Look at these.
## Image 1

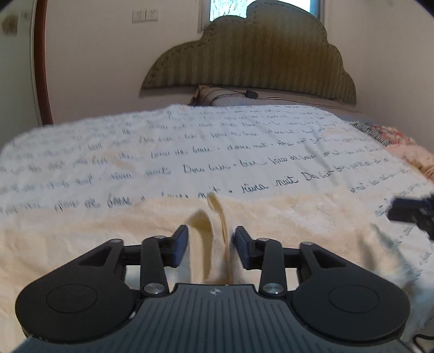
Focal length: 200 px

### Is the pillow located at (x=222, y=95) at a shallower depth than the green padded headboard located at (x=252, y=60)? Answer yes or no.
Yes.

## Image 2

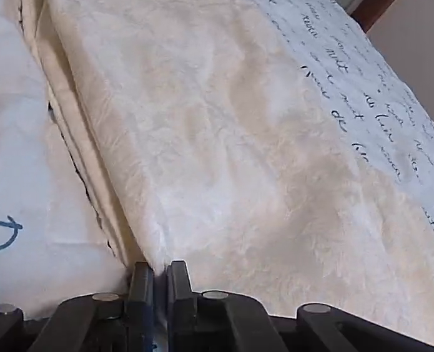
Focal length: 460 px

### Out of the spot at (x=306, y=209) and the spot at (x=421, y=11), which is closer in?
The spot at (x=306, y=209).

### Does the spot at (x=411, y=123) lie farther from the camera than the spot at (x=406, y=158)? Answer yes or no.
Yes.

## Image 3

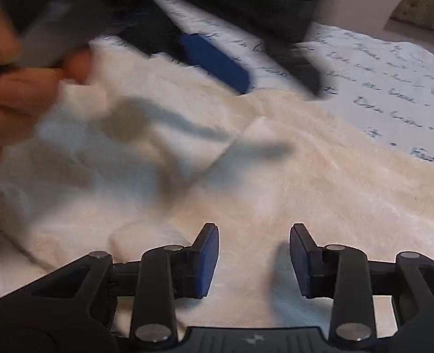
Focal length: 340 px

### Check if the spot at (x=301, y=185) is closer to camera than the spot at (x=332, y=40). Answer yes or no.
Yes.

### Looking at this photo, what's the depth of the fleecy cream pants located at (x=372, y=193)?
19.1 cm.

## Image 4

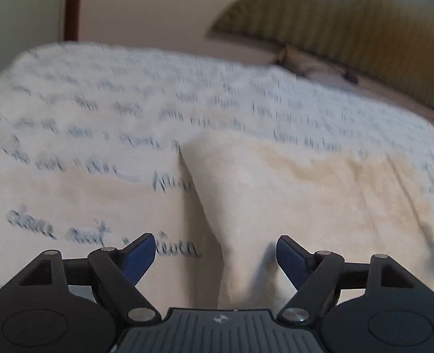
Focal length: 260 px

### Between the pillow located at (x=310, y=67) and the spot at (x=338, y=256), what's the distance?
113.2 cm.

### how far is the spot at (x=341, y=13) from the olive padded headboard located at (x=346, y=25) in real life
7.6 cm.

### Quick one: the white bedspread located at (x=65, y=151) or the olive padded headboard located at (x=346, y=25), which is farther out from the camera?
The olive padded headboard.

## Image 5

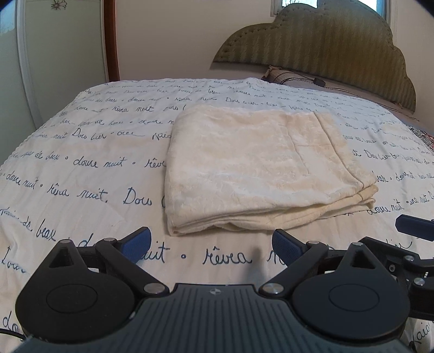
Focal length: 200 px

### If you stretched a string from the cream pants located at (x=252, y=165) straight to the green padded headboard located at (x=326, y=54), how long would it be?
152.1 cm.

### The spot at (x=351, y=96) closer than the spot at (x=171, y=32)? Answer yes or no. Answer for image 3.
No.

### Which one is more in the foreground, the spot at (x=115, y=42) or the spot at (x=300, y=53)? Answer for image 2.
The spot at (x=115, y=42).

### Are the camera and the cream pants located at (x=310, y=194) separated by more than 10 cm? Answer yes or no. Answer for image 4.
Yes.

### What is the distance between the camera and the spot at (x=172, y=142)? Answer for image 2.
19.7 cm.

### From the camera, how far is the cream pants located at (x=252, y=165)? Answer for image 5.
23.9 cm.

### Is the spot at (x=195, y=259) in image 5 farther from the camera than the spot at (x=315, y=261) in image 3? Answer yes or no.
Yes.

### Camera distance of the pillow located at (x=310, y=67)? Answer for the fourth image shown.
103.9 cm.

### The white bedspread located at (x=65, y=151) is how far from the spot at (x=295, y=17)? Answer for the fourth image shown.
134.1 cm.

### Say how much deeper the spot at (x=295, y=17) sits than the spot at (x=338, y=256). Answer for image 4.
104.6 cm.

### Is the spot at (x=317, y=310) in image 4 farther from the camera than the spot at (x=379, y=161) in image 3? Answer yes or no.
No.

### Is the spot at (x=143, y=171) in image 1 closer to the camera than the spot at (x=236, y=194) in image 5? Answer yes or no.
No.

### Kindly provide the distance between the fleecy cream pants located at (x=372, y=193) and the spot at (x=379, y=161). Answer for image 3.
3.8 cm.

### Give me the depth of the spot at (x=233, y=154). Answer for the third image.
21.7 cm.

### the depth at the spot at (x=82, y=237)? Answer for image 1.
18.5 cm.

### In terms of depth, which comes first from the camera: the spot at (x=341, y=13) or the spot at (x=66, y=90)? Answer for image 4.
The spot at (x=66, y=90).

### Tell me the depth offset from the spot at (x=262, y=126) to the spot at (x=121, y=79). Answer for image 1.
59.1 cm.

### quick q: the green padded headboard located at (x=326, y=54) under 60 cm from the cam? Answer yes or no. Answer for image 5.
No.

